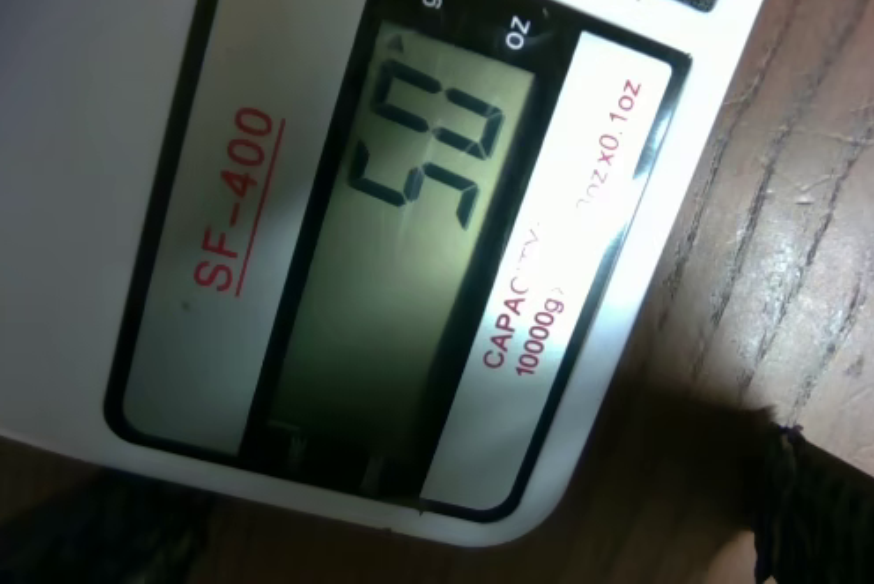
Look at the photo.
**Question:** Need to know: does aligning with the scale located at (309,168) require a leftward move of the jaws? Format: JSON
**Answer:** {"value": true}

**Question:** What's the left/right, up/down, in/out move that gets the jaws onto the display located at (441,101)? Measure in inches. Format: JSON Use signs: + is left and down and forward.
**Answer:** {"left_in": 0.2, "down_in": -2.3, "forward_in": 0.0}

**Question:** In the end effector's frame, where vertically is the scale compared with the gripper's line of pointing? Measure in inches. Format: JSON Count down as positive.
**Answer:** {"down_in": -2.1}

